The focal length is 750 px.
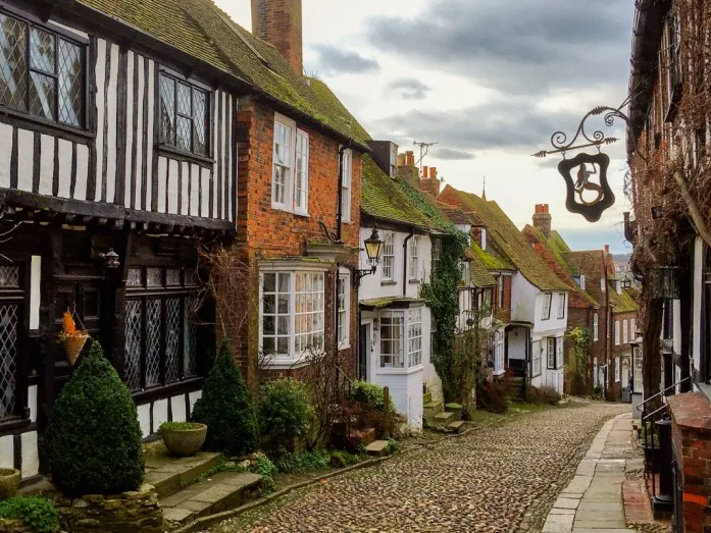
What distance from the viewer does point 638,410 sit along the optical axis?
61.7ft

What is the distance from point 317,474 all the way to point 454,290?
44.1ft

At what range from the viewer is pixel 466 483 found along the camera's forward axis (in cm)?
1225

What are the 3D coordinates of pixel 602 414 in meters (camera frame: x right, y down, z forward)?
(9.72, 5.82, 29.38)

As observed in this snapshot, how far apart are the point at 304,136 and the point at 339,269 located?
3.29 metres

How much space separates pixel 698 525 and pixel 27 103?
778cm

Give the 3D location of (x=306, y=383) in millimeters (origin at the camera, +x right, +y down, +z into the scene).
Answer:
(-891, 2134, 13579)

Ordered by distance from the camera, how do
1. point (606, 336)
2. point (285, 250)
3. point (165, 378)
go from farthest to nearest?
point (606, 336)
point (285, 250)
point (165, 378)

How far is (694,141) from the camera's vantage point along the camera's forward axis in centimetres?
767

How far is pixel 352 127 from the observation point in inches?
915

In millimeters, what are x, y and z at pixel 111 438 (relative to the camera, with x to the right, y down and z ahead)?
(-2749, 1944, 8416)

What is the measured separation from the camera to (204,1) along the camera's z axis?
1731 cm

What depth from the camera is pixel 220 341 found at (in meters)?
12.6

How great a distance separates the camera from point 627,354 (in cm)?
5049

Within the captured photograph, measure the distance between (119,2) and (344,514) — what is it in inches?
310

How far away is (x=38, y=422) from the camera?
8.92 m

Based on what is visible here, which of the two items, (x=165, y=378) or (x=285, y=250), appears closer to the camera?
(x=165, y=378)

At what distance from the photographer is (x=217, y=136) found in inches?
477

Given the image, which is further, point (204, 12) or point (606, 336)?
point (606, 336)

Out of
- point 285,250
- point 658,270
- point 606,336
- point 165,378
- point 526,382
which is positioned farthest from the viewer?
point 606,336

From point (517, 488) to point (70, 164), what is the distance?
8.19 meters

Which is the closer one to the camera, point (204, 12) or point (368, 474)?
point (368, 474)

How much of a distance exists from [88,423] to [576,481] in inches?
310
